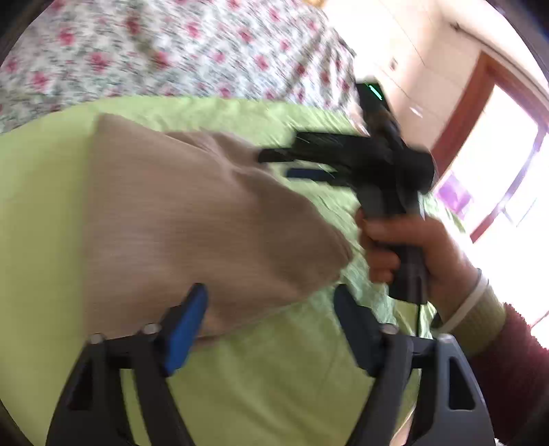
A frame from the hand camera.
the surface at (276,292) camera depth ... 0.181 m
sensor-to-green sheet at (275,377) distance ... 0.152 m
depth at the surface at (332,192) ... 0.338 m
measured depth of the surface at (294,78) ... 0.539 m
